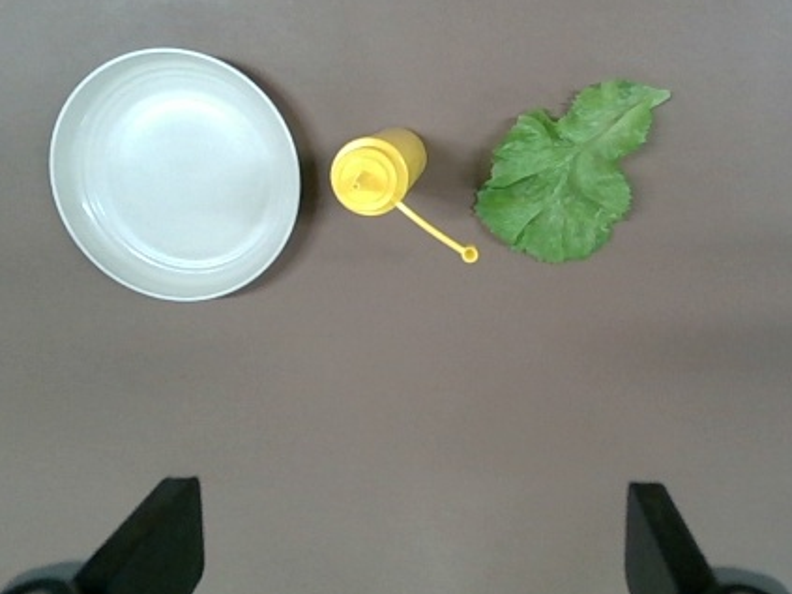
(1) For an arm entering from the right edge of the camera's view, which of the leaf or the yellow bottle at (375, 167) is first in line?
Solution: the leaf
(2) If you trim the photo inward from its right edge, which gets cut off first, the yellow bottle at (375, 167) or the leaf?
Solution: the leaf
